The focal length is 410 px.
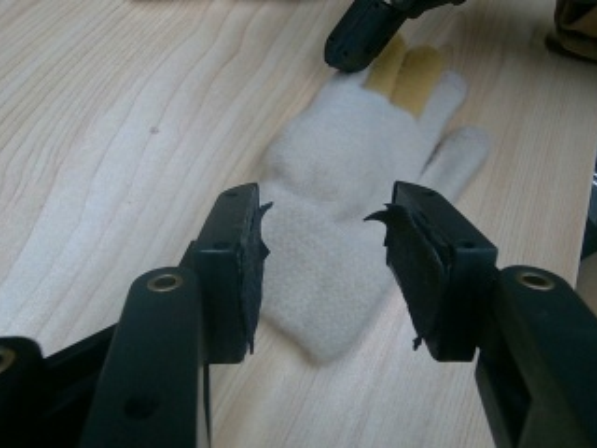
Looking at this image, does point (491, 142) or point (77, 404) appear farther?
point (491, 142)

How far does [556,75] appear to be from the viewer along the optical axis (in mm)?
286

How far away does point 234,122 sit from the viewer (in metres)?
0.215

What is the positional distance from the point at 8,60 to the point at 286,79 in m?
0.143

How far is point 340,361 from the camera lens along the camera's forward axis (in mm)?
178

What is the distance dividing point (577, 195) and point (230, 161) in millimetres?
209

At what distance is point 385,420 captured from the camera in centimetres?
17.2

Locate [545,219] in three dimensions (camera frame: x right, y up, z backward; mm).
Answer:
(143, 3, -233)

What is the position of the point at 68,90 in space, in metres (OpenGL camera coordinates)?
(-0.116, 0.067, -0.202)

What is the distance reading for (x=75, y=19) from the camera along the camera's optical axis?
22.0 cm

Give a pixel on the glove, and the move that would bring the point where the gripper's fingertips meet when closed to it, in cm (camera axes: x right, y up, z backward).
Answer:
[342,196], offset (1.0, 1.4, -7.1)

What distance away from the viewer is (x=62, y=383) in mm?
64

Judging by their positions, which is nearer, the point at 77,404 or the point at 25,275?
the point at 77,404

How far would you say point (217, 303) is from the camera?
8.0 centimetres

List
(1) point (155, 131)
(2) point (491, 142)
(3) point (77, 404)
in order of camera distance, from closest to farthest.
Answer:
(3) point (77, 404)
(1) point (155, 131)
(2) point (491, 142)

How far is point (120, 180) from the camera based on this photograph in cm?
18.9

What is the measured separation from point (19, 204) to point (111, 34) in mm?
107

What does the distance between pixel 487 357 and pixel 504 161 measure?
0.197 meters
